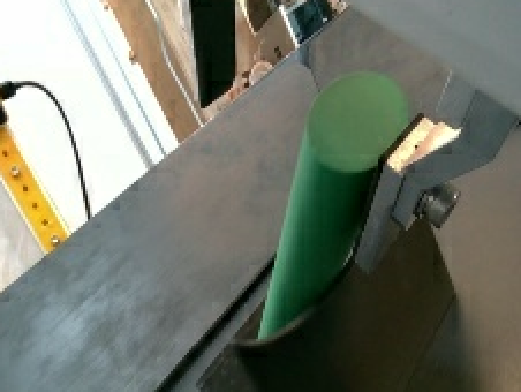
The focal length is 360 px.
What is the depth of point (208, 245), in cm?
42.1
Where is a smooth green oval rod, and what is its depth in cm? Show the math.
Pixel: (351, 125)
Endpoints: (291, 193), (361, 224)
Size in the image = √((361 - 291)² + (224 - 193)²) = 77 px
Physical size ≈ 2.6 cm
Distance = focal length × physical size / size in the image = 360 × 2.6 / 77 = 12.2 cm
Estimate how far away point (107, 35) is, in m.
0.53
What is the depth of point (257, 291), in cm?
39.2
